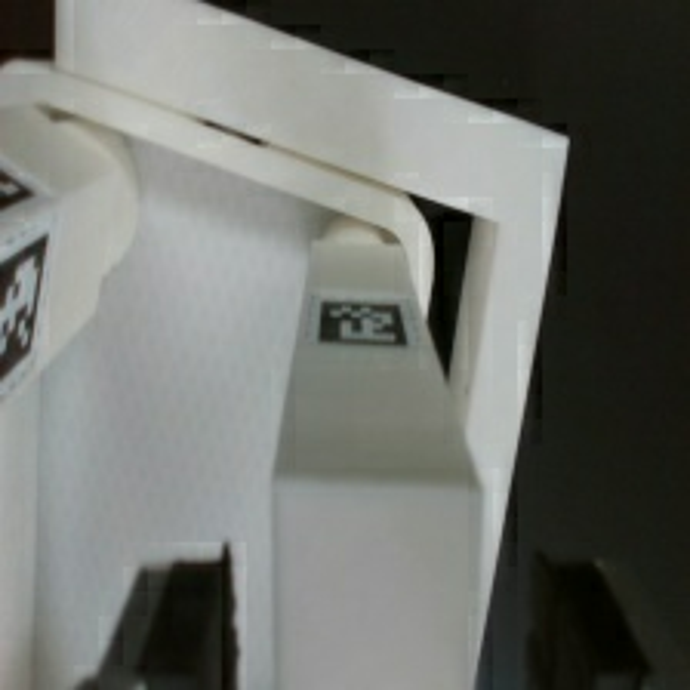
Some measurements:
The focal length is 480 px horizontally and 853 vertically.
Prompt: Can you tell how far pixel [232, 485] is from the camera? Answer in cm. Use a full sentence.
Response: The distance between the camera and pixel [232, 485] comes out to 21.9 centimeters.

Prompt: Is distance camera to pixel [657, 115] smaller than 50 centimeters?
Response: yes

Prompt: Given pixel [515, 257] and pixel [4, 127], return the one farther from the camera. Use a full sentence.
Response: Comparing pixel [515, 257] with pixel [4, 127], the object at greater depth is pixel [515, 257].

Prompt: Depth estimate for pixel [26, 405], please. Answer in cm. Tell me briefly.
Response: Pixel [26, 405] is at a depth of 20.3 centimeters.

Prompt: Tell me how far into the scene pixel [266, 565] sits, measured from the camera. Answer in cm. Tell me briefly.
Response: The camera sees pixel [266, 565] at a depth of 22.5 centimeters.

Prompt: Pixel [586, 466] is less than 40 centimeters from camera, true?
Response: yes

